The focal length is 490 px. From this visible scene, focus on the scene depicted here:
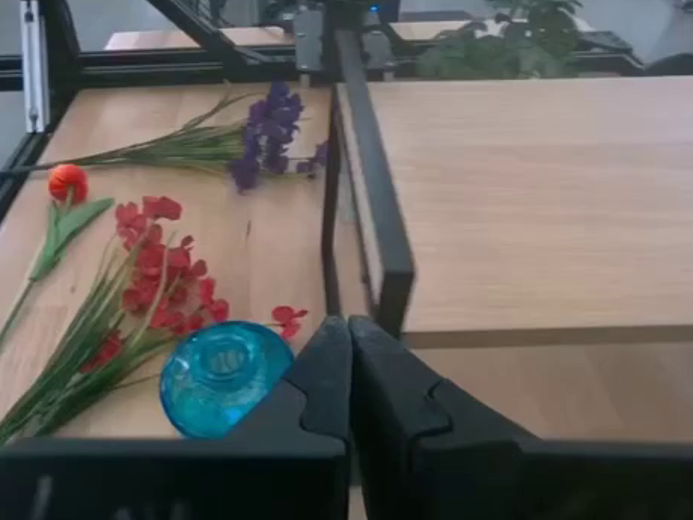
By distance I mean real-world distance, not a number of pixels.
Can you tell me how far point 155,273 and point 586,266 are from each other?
260mm

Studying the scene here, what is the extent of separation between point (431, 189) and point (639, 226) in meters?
0.087

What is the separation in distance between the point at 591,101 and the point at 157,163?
38.0cm

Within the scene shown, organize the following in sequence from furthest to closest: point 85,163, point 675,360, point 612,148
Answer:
point 85,163 → point 675,360 → point 612,148

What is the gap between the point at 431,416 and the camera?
0.214 feet

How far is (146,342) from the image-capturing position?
1.017 ft

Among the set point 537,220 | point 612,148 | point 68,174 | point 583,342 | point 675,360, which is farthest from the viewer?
point 68,174

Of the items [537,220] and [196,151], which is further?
[196,151]

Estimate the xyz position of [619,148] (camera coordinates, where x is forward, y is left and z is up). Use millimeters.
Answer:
(265, -139, 57)

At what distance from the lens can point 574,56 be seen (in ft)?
1.695

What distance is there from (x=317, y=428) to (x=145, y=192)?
0.443 m

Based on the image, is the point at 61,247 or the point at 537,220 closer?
the point at 537,220

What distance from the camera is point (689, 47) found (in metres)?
3.015

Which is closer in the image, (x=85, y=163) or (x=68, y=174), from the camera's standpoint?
(x=68, y=174)

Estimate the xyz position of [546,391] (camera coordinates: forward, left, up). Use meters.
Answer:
(0.333, -0.129, -0.085)

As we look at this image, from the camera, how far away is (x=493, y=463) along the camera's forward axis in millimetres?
45

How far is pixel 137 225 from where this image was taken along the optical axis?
1.110ft

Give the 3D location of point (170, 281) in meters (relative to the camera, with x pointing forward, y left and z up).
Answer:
(0.333, 0.124, -0.015)

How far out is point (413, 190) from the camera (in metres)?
0.230

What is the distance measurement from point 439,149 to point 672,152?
0.117 metres

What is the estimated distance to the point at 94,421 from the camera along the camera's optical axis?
0.952 ft

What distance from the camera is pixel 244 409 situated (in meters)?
0.212
